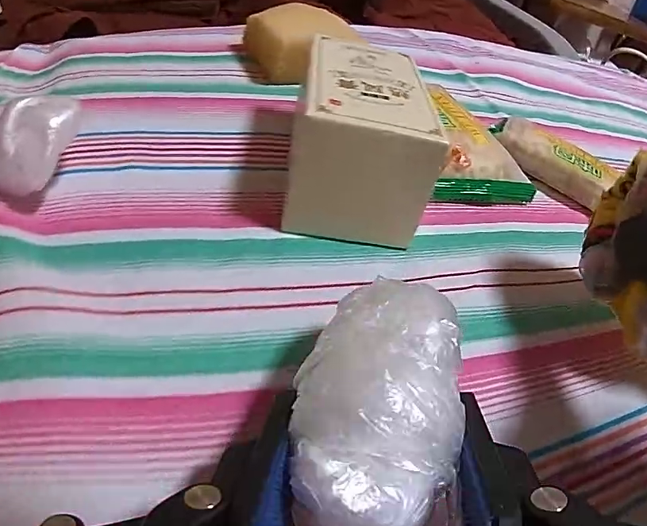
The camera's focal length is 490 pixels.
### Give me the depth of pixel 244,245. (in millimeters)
177

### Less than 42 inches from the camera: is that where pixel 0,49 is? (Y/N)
Y.

